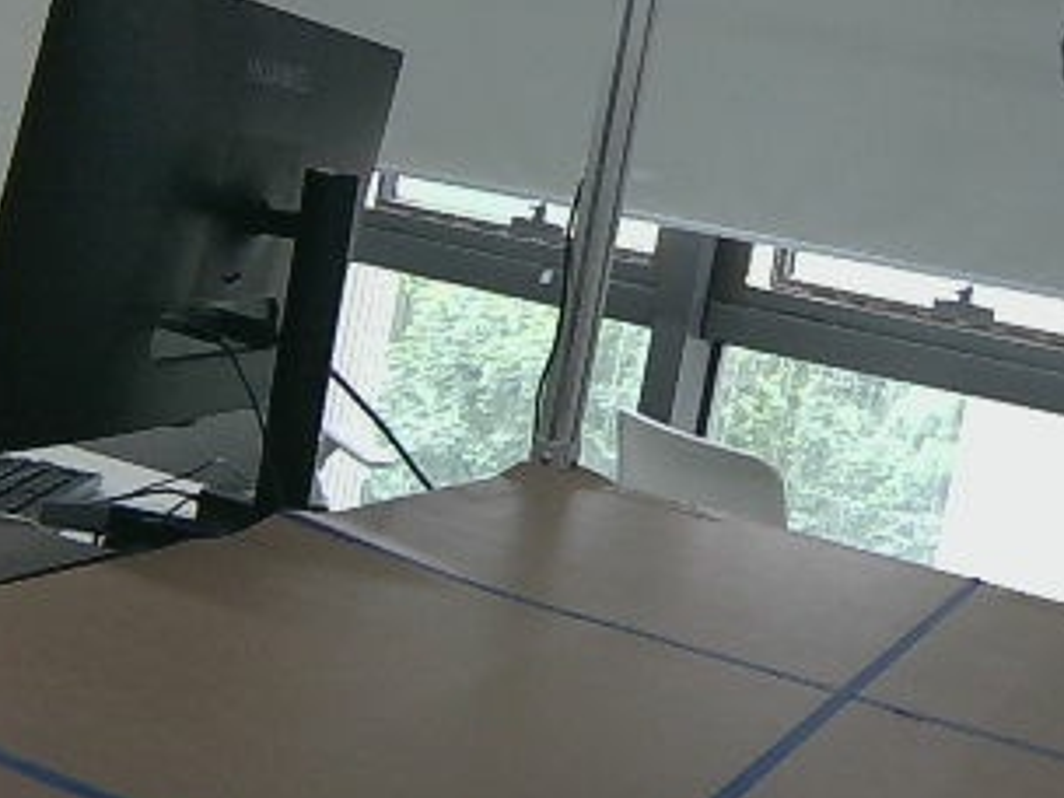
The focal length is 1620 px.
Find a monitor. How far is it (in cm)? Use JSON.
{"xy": [169, 250], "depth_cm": 112.6}
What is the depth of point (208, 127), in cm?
114.3
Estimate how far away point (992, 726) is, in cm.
92.3
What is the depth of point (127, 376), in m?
1.10
